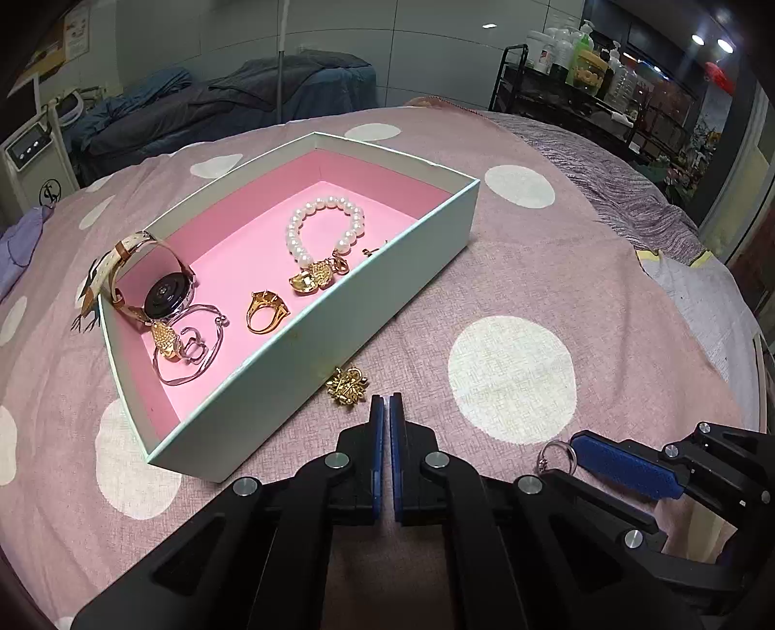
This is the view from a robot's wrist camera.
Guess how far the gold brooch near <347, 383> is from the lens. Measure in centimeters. Around 13.1 cm
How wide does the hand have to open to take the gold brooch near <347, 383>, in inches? Around 0.8 in
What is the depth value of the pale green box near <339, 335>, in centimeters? Around 11.9 cm
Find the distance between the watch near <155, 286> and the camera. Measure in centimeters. Around 16.0 cm
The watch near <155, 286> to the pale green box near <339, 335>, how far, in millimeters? Around 152 mm
